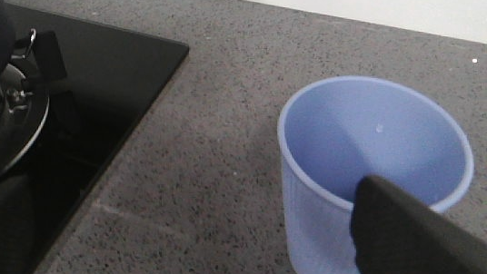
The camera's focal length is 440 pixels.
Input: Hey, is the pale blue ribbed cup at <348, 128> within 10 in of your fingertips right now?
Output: yes
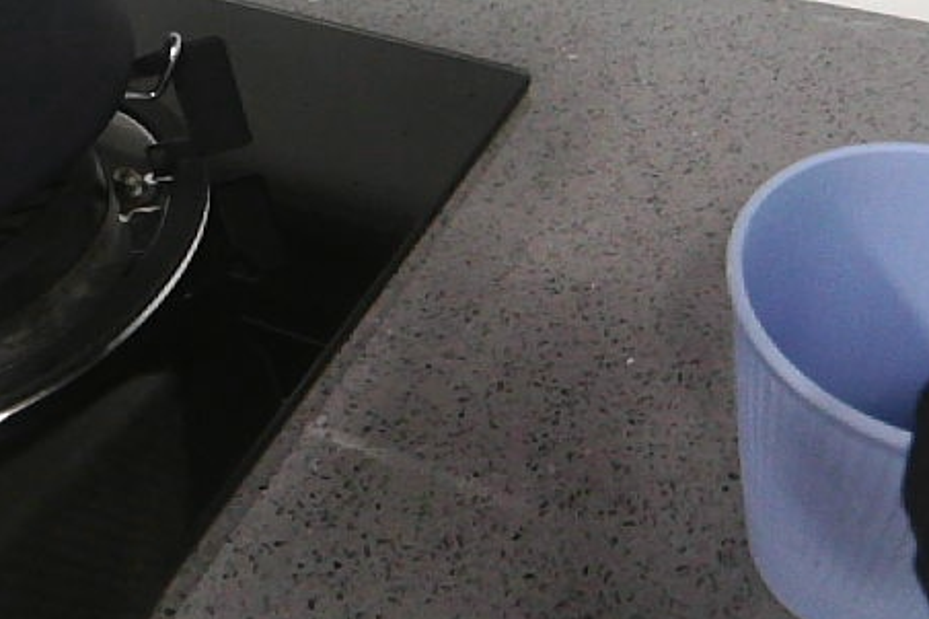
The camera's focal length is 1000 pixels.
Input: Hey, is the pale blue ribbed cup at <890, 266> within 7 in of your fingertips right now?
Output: yes
